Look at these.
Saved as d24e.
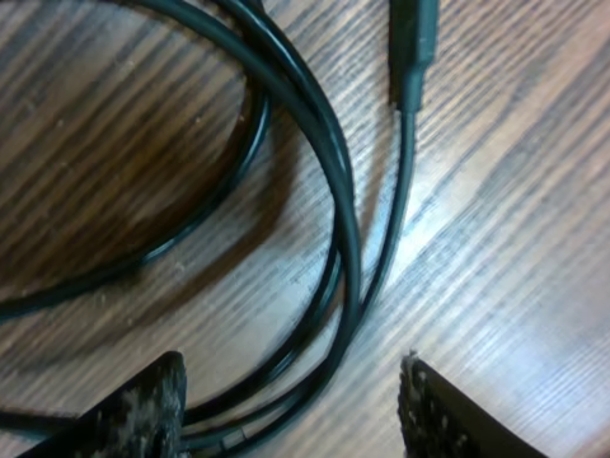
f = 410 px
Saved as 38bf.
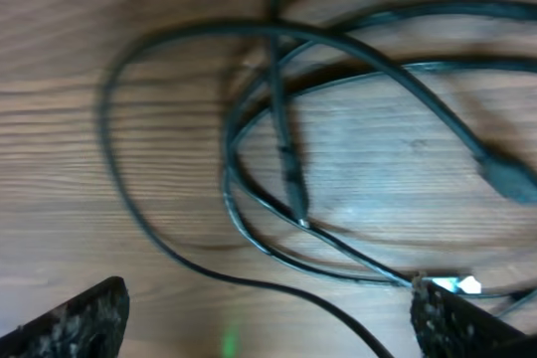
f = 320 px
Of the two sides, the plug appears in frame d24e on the right.
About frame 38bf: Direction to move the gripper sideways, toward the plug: right.
